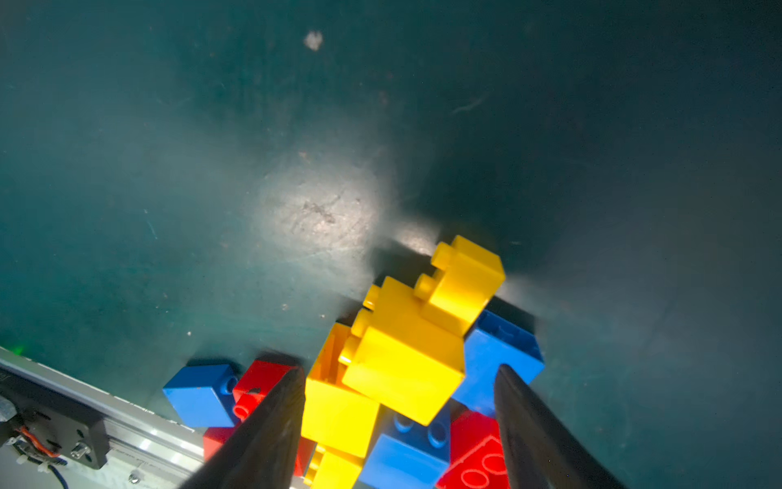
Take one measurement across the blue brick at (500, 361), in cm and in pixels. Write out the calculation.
Real size ≈ 4.2 cm
Opposite edges: (475, 411), (519, 326)
Size in pixels = √((519 − 475)² + (411 − 326)²) = 96 px
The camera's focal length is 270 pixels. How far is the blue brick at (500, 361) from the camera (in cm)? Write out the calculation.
Distance from the camera = focal length × real size / size in pixels = 270 × 4.2 / 96 = 11.8 cm
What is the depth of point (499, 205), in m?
0.106
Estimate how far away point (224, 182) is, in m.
0.124
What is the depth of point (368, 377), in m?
0.110
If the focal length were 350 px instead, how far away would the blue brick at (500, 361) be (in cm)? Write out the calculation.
Distance from the camera = focal length × real size / size in pixels = 350 × 4.2 / 96 = 15.3 cm
